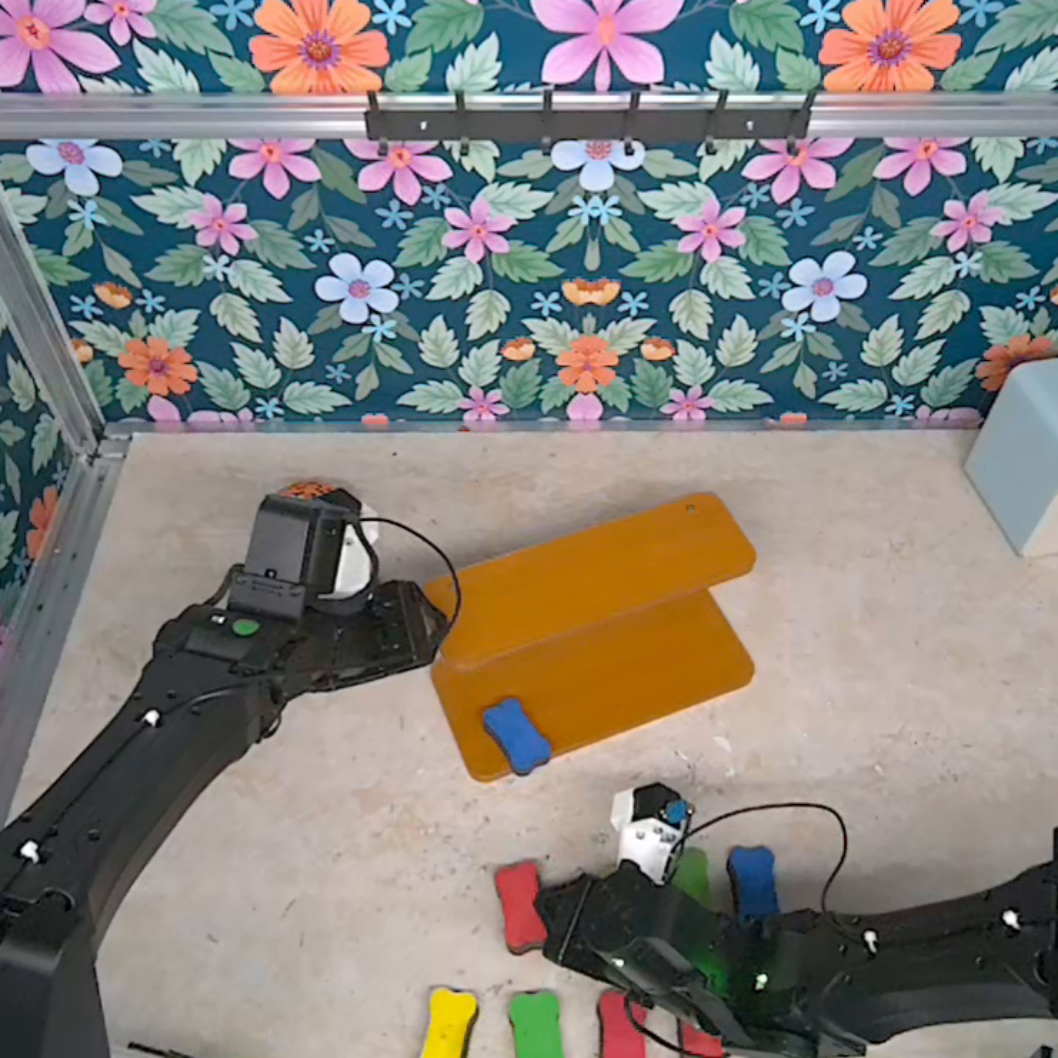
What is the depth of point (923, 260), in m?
1.104
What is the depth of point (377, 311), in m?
1.151
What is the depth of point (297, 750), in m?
0.976
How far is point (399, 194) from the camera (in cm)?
103.9
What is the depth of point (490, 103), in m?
0.964
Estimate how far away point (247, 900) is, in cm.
88.9
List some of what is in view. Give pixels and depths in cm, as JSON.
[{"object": "yellow eraser upper shelf", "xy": [450, 1015], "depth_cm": 81.2}, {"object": "black hook rail", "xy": [461, 123], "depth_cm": 93.6}]
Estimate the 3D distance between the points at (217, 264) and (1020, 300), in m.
0.863
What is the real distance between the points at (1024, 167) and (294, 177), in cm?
71.0
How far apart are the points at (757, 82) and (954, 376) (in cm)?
45.8
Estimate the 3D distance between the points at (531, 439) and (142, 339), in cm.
45.4
